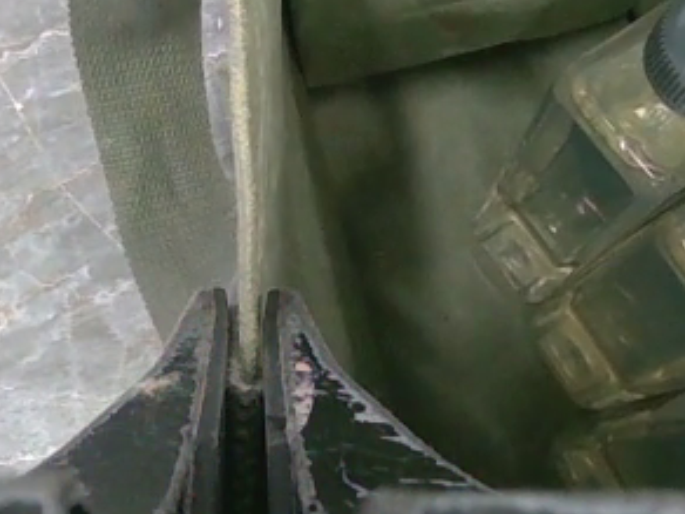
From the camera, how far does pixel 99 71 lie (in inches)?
6.65

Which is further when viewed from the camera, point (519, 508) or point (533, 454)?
point (533, 454)

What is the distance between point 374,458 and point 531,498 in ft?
0.160

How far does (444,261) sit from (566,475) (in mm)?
98

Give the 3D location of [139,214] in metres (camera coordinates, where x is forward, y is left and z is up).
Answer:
(0.189, 0.043, 0.009)

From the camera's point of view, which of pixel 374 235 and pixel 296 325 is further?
pixel 374 235

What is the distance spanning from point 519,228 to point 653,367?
0.075 metres

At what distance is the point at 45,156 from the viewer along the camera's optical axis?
415mm

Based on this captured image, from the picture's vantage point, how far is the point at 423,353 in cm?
39.3

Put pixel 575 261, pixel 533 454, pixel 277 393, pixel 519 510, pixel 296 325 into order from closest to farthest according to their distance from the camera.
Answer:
pixel 519 510, pixel 277 393, pixel 296 325, pixel 575 261, pixel 533 454

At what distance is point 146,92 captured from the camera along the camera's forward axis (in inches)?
6.66

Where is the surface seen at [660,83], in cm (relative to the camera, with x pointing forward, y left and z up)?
(24.8, -8.4, 4.6)

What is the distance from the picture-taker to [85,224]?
0.408 meters

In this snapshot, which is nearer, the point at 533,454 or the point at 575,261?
the point at 575,261

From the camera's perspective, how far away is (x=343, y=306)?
38.3 centimetres

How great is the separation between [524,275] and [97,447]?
12.06 inches

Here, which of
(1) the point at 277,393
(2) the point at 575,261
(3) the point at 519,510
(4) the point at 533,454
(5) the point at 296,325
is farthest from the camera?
(4) the point at 533,454

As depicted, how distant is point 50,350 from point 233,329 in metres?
0.289

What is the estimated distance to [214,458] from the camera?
9.7 centimetres

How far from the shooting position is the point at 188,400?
99 mm

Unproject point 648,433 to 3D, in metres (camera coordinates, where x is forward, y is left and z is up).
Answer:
(0.305, -0.097, -0.055)

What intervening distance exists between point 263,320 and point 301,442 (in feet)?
0.132

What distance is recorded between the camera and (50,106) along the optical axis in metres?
0.421
